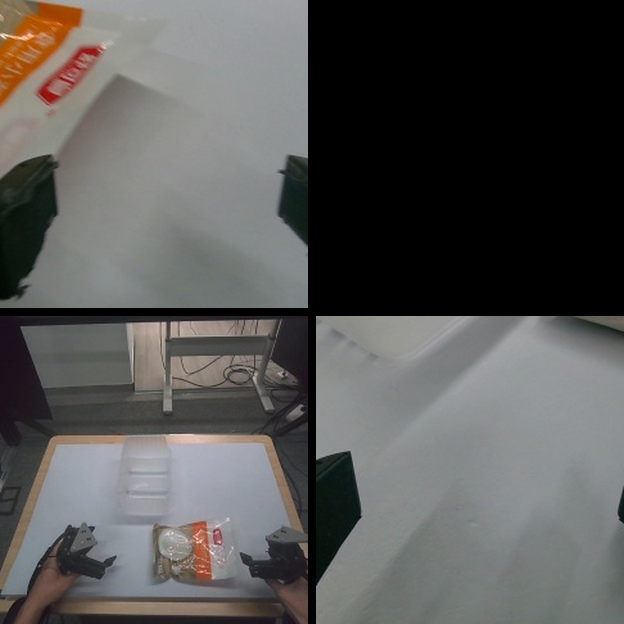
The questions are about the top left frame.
(1) how far behind the point at (172, 211), depth-wise, is the point at (123, 113)?
Solution: About 27 mm.
(2) How far is the point at (184, 168) from where the picture was taken?
Solution: About 180 mm.
(3) Distance of the point at (252, 159) from camera < 100 mm? Yes or no?
Solution: No.
(4) i need the depth for the point at (98, 153)
Solution: About 180 mm.
(5) does the point at (284, 90) sit closer to the lens than the point at (101, 225) does
Yes or no?
Solution: No.
(6) How far are the point at (123, 113) and the point at (101, 225) from each other?
Solution: About 78 mm.
(7) Checking: how far is the point at (172, 211) from the point at (252, 159)?
Solution: About 65 mm.
